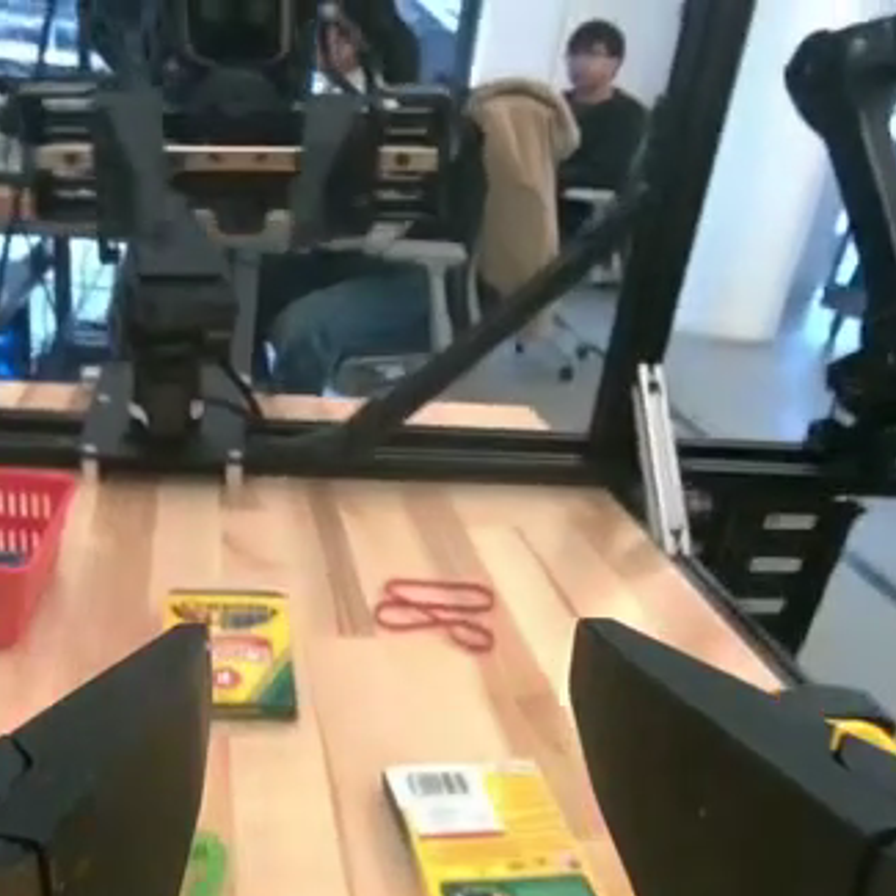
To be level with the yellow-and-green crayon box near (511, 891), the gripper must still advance 17.9 cm.
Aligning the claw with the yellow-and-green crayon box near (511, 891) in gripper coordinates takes 6.3 cm right and 20.5 cm down.
